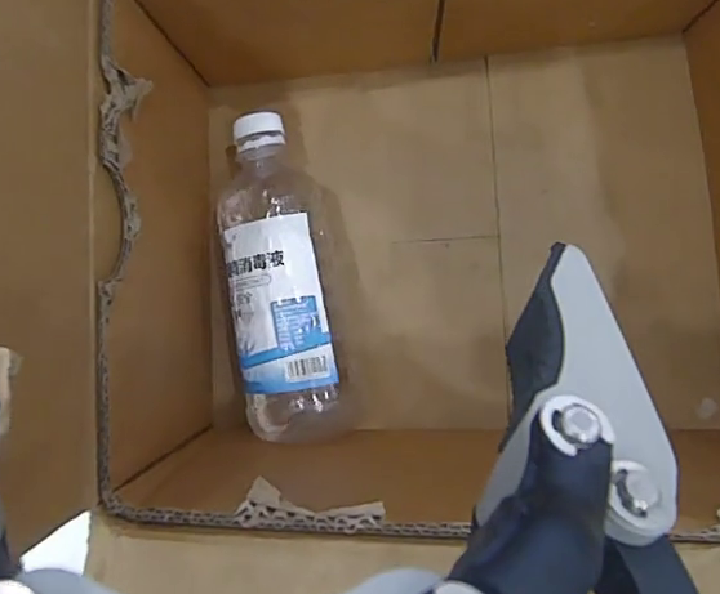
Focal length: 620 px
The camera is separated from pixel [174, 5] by 0.28 meters.
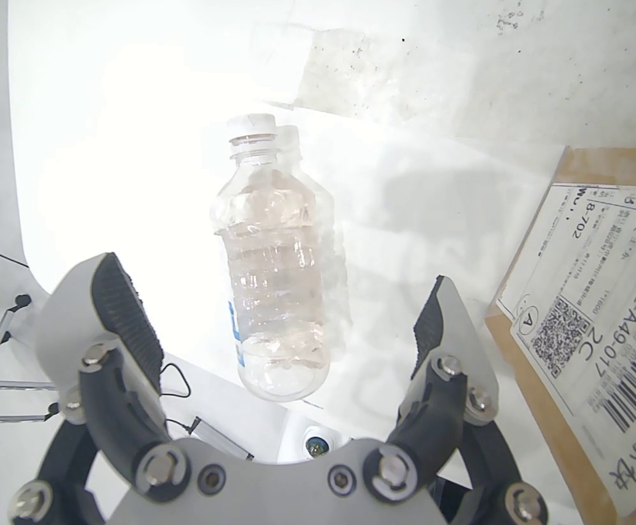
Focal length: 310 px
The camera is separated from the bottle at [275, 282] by 0.18 meters.
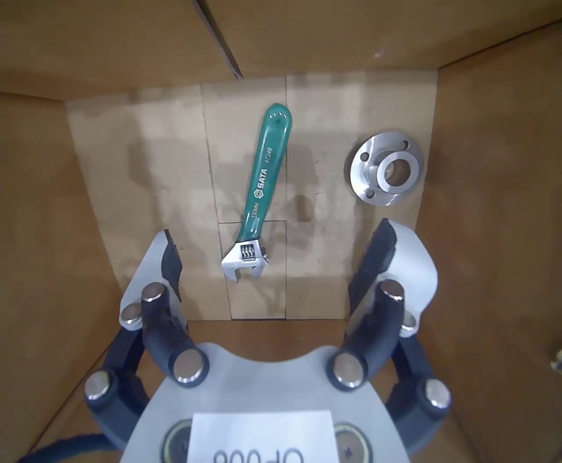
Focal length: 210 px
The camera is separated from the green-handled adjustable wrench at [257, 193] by 0.17 meters.
